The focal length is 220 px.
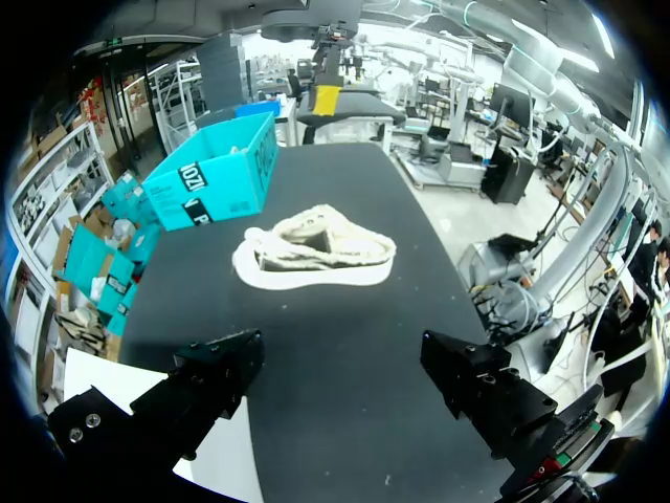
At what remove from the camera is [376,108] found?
1.29 meters

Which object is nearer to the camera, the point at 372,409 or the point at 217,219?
the point at 372,409

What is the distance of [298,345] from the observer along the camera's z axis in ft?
0.97

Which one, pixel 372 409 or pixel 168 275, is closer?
pixel 372 409

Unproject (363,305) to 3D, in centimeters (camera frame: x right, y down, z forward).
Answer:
(3.5, 7.4, 33.7)

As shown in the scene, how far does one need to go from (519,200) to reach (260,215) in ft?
9.16

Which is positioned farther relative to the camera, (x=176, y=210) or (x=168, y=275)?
(x=176, y=210)

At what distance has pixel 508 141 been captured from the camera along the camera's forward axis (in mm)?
1576

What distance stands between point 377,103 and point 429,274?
66.01 inches

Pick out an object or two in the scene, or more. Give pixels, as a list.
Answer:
- shoe (315, 248)

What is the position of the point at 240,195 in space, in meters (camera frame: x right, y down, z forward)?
(-0.219, -0.135, 0.432)

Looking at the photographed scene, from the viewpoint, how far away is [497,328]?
0.88 meters

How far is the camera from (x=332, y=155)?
0.69m

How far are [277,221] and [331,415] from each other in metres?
0.39

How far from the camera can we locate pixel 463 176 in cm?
178.5

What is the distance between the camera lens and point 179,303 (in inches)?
12.89

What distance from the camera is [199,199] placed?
0.41 m

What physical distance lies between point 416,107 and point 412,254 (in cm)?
388.1
